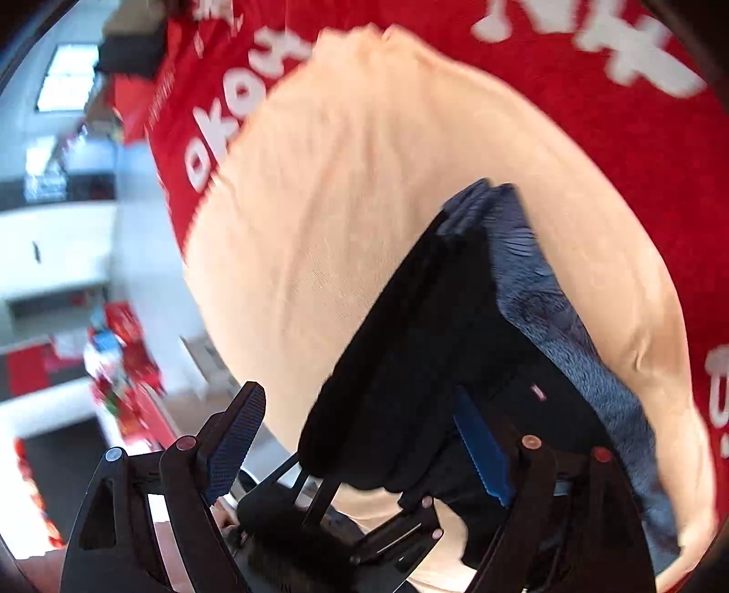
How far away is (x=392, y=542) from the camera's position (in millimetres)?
130

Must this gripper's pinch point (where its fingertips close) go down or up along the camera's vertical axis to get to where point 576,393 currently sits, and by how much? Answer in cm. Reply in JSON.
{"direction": "down", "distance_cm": 2.4}

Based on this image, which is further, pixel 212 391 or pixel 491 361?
pixel 212 391

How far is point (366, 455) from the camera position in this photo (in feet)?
0.481

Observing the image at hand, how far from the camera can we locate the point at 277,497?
131 millimetres

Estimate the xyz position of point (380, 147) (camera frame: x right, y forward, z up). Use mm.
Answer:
(20, 214, 141)

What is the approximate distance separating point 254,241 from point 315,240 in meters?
0.084

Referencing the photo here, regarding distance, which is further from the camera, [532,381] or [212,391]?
[212,391]

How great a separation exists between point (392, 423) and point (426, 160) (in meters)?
0.196

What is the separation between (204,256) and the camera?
0.348m

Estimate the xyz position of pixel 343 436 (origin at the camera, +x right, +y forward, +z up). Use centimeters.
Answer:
(-0.8, 14.6, -7.1)

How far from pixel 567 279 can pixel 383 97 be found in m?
0.222

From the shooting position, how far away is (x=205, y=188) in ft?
1.091

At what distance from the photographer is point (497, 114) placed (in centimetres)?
16.4

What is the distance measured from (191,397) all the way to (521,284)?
4.084 feet

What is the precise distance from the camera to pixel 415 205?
0.211m

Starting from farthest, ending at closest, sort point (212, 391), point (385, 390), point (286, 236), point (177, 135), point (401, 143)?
point (212, 391) > point (177, 135) > point (286, 236) > point (401, 143) > point (385, 390)

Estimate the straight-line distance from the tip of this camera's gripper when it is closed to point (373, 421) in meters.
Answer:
0.034

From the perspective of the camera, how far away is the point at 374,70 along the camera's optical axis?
0.197m

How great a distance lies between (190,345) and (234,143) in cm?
103.9

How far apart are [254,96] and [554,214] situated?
1.219 ft

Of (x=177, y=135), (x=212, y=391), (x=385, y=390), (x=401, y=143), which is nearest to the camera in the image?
(x=385, y=390)

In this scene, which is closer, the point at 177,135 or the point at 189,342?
the point at 177,135

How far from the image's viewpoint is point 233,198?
0.299 meters

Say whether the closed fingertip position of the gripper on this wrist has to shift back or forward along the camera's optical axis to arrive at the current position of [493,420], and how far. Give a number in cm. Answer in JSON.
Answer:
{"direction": "back", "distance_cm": 5.0}

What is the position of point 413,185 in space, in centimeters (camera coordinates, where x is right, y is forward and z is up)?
(4.6, 20.8, 10.1)

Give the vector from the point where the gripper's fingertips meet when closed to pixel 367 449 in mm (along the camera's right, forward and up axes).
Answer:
(5, 18, -43)
